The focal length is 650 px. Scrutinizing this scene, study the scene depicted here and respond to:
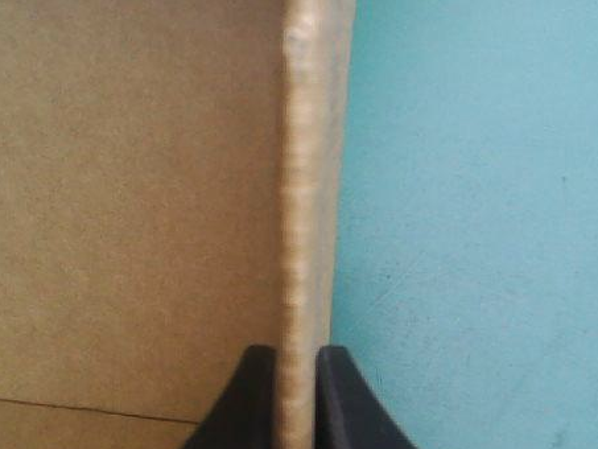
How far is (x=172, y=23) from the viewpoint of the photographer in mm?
171

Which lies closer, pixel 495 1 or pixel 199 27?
pixel 199 27

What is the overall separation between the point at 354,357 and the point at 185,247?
20.1cm

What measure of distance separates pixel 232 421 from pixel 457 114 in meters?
0.348

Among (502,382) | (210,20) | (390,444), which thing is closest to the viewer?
(390,444)

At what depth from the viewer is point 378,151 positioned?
1.322 ft

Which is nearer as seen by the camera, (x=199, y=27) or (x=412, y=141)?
(x=199, y=27)

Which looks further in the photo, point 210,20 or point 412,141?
point 412,141

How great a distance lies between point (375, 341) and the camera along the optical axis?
1.196ft

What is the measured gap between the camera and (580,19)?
16.61 inches

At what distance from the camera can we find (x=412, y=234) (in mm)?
384

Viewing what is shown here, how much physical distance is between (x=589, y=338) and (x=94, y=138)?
0.288 metres

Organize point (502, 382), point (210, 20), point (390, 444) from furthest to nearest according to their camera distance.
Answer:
point (502, 382)
point (210, 20)
point (390, 444)

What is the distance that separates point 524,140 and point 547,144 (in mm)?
13

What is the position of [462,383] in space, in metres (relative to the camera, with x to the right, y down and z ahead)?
(0.088, 0.085, 0.354)

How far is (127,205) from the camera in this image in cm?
18.5

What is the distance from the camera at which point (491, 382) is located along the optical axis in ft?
1.156

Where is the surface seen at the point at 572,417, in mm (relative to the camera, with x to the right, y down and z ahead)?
(141, 100, 344)

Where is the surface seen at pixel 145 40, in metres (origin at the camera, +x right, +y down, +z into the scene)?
(-0.041, -0.049, 0.173)

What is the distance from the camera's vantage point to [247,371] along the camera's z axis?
10.6cm

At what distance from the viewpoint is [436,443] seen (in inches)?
13.58

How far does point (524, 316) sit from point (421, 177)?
0.324 feet

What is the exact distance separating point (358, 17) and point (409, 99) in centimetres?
7.0
